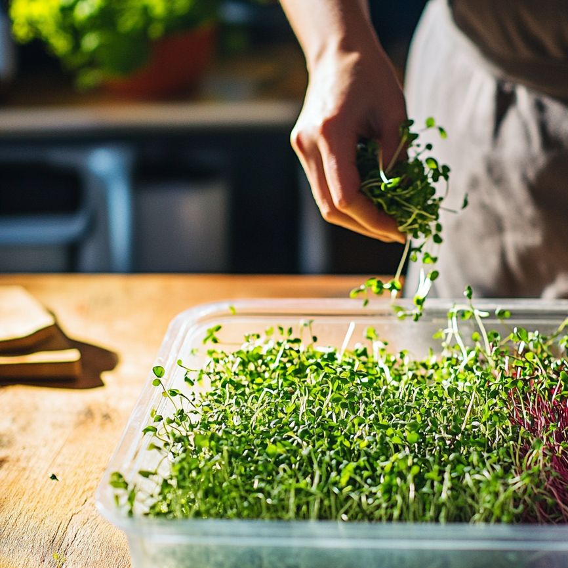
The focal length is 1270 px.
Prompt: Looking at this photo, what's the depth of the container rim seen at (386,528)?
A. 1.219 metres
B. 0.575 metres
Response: B.

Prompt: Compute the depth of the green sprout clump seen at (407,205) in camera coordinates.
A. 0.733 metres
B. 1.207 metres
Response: A.

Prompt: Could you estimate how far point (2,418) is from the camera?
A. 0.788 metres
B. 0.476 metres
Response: A.

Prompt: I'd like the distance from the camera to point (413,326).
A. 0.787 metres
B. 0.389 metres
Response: A.

